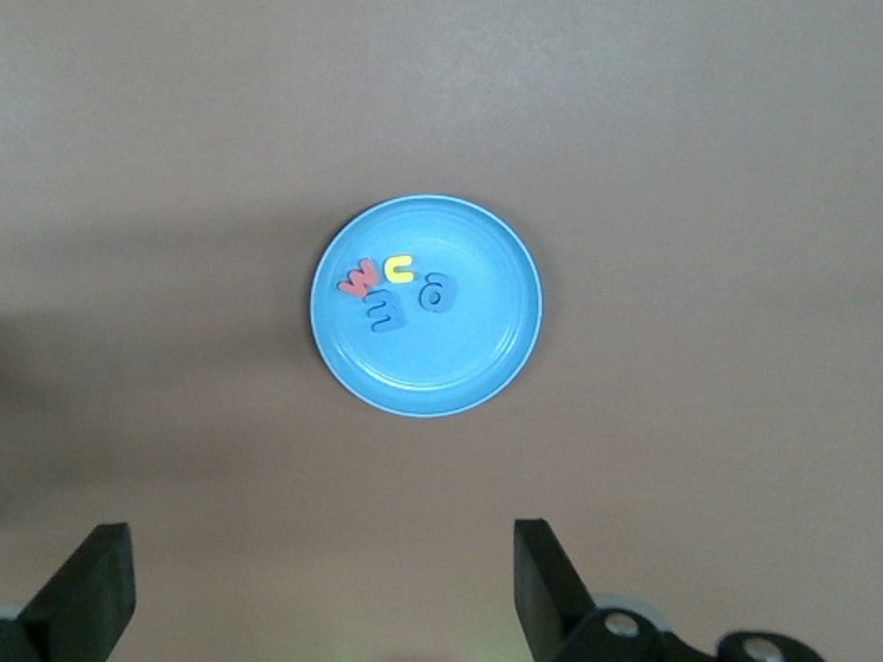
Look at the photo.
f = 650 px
[INFO] required lateral move for the blue plate seen at x=465, y=351: Right
[INFO] distance camera to the blue plate seen at x=465, y=351: 57.8 cm
